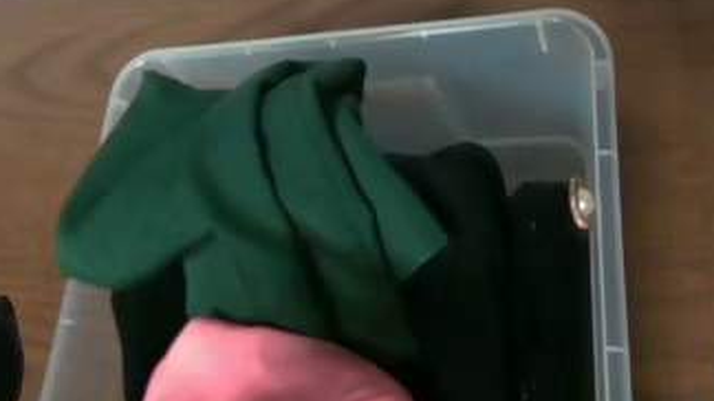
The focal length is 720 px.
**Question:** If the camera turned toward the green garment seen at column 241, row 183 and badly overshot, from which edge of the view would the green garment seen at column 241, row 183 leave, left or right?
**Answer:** Right.

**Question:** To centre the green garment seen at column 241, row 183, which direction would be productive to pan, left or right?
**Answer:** Left.

